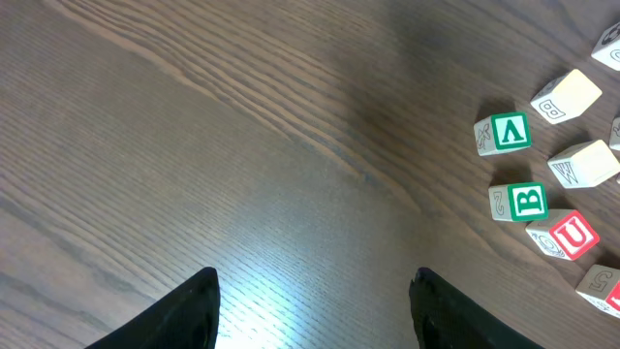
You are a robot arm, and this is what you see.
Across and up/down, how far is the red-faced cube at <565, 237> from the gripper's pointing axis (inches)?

8.0 inches right / 3.3 inches down.

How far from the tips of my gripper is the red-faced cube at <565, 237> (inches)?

10.1 inches.

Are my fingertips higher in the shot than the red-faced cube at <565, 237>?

No.

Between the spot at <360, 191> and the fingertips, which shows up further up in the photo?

The spot at <360, 191>.

